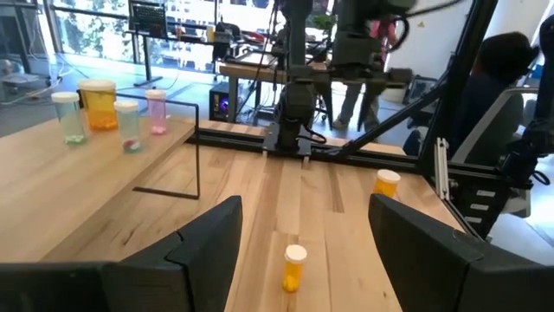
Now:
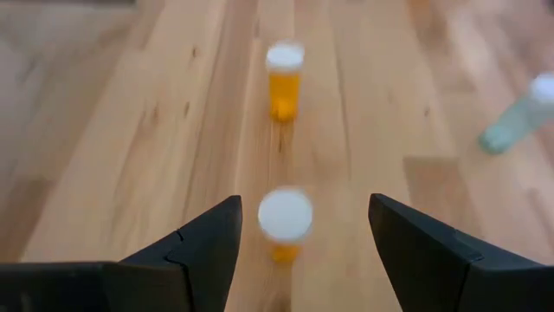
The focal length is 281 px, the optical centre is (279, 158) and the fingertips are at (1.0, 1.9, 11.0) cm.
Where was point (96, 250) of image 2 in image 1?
out of view
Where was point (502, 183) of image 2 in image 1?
out of view
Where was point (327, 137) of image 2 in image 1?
[318, 306]
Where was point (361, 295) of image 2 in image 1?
out of view
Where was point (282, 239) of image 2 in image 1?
out of view
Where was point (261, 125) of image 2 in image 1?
[276, 293]
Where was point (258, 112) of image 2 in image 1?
[274, 283]
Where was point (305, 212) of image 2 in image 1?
out of view
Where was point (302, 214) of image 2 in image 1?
out of view
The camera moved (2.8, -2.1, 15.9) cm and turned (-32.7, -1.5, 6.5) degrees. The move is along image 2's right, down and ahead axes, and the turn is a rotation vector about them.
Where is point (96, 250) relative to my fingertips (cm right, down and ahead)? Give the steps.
Same point in image 1: out of view, so can't triangulate
Estimated depth ≈ 18.3 cm
Right of the camera ≈ -12.1 cm
Down from the camera ≈ 6.1 cm
Offset = (right, down, depth) - fingertips = (-12.1, 6.1, 18.3) - (1.0, 1.9, 11.0) = (-13.1, 4.2, 7.3) cm
If I closed now, would that point be between the fingertips? no
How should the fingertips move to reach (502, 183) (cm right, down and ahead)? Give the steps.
Same point in image 1: out of view, so can't triangulate
Estimated depth ≈ 21.5 cm
Right of the camera ≈ 17.3 cm
Down from the camera ≈ 1.9 cm
Offset = (right, down, depth) - fingertips = (17.3, 1.9, 21.5) - (1.0, 1.9, 11.0) = (16.3, 0.0, 10.5) cm
If I closed now, would that point be between the fingertips? no
